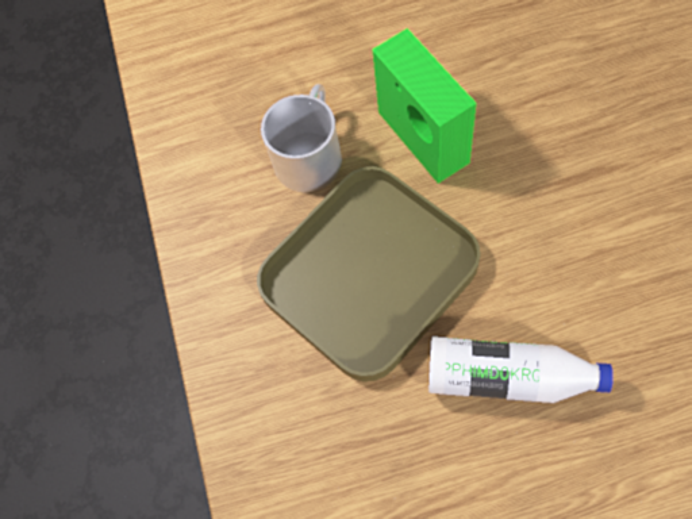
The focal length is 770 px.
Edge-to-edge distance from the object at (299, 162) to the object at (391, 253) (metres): 0.020
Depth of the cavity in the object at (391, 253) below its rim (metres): 0.023
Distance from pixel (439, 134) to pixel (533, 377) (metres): 0.273
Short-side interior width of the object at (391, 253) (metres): 0.184
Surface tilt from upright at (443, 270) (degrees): 90
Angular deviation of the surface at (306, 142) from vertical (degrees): 90
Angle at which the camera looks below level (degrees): 66
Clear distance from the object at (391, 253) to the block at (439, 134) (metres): 0.034
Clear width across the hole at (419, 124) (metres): 0.049
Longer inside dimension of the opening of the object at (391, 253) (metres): 0.206
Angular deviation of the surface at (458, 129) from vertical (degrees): 0
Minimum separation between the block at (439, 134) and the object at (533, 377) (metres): 0.203
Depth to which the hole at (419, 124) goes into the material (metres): 0.015
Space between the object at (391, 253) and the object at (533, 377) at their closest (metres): 0.015
